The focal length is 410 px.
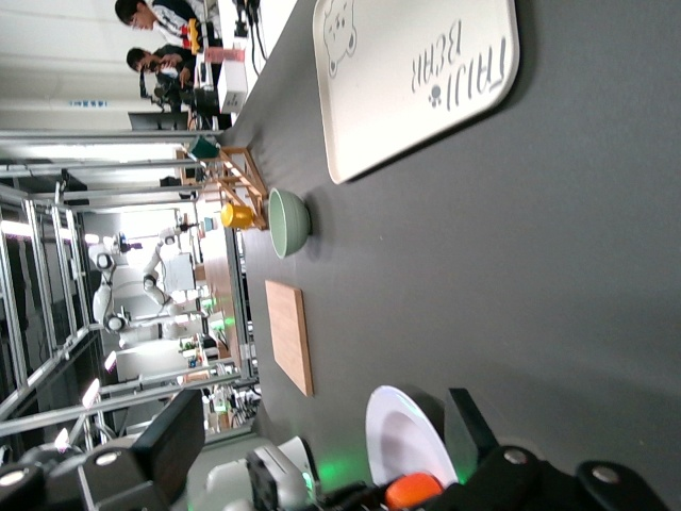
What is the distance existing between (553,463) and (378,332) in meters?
0.28

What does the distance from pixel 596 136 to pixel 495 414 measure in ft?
0.79

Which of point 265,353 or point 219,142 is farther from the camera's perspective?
point 219,142

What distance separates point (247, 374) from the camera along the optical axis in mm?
2290

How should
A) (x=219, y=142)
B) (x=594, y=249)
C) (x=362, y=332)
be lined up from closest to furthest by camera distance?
(x=594, y=249) → (x=362, y=332) → (x=219, y=142)

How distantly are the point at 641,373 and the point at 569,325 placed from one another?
50 mm

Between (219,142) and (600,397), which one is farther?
(219,142)

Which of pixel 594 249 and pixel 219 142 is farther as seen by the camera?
pixel 219 142

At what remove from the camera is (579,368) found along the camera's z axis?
0.27 m

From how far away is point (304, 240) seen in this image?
0.78m

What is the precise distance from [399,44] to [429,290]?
0.26 m

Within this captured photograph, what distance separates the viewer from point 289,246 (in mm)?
763

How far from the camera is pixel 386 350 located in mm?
543

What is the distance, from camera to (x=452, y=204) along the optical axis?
0.38 metres

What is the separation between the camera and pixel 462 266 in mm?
377

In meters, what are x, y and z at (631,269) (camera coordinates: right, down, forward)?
(0.165, 0.007, 0.234)

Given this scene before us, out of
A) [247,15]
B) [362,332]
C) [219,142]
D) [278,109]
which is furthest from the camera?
[219,142]

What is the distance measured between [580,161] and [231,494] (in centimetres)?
96.2

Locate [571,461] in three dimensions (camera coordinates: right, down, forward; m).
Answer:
(0.161, 0.145, 0.289)

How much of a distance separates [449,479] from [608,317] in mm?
222

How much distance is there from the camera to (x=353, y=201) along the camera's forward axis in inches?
23.03

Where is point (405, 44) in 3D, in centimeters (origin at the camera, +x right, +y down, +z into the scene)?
(6.2, -21.5, 41.4)

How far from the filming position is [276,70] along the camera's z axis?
0.89m
